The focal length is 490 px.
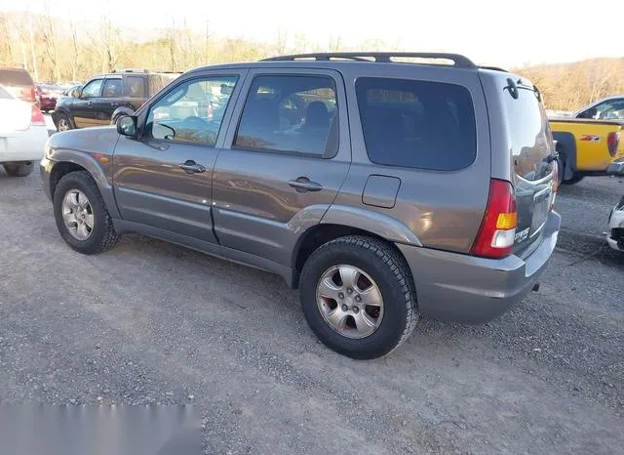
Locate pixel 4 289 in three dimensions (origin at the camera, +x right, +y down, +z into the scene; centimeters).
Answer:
(-240, 48, 382)

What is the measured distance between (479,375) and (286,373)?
3.94 ft

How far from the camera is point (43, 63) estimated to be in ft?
159

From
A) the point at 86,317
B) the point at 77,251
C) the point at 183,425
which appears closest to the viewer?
the point at 183,425

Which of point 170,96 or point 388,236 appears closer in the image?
point 388,236

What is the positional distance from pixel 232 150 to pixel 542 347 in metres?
2.56

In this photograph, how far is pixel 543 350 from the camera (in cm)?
332

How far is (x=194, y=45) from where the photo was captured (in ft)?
124

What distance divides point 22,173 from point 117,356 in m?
6.12

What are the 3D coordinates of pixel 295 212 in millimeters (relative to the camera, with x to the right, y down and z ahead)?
(-106, -99, 3213)

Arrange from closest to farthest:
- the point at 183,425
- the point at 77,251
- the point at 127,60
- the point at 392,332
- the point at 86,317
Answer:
the point at 183,425 → the point at 392,332 → the point at 86,317 → the point at 77,251 → the point at 127,60

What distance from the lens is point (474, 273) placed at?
2682 millimetres

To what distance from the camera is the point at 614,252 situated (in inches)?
215

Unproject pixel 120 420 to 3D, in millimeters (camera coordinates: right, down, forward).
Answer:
(-968, 973, 2469)

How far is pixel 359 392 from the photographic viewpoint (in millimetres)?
2818

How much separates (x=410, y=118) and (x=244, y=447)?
199 cm

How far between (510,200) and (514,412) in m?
1.17

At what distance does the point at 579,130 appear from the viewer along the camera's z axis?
8.19 m

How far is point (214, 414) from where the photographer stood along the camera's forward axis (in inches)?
101

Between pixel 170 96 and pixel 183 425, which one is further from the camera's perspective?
pixel 170 96

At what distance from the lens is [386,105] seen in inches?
118

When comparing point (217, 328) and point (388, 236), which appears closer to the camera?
point (388, 236)

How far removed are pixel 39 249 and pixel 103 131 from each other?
1.36m
